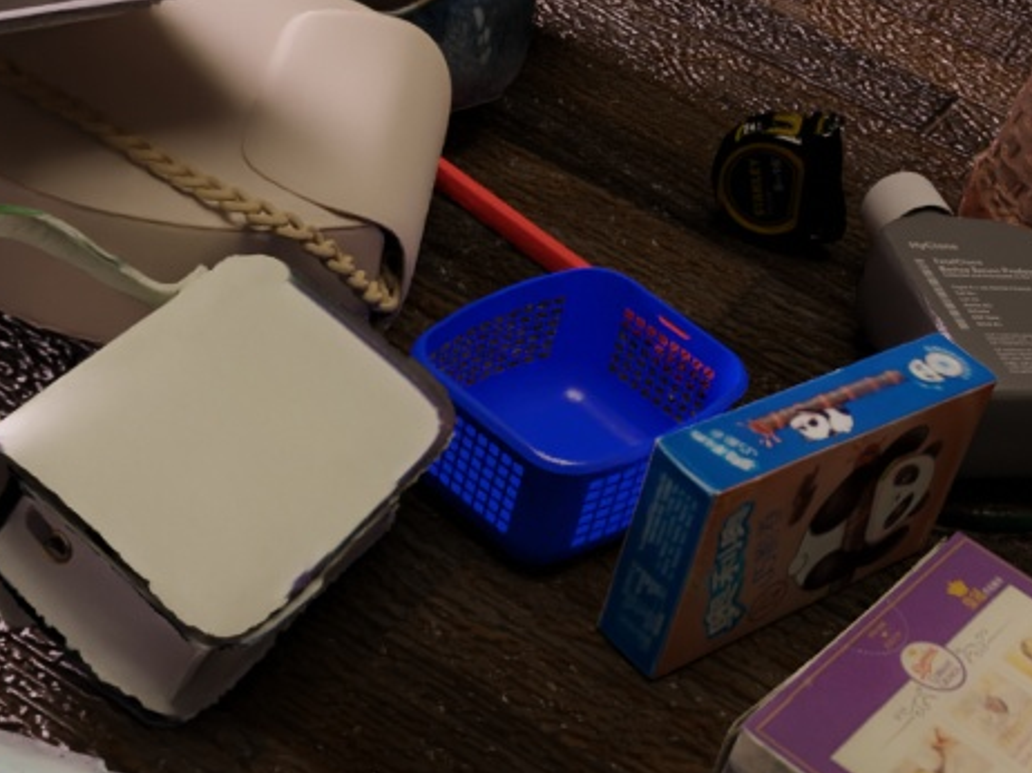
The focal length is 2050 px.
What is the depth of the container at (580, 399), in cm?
75.9
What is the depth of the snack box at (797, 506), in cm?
73.1
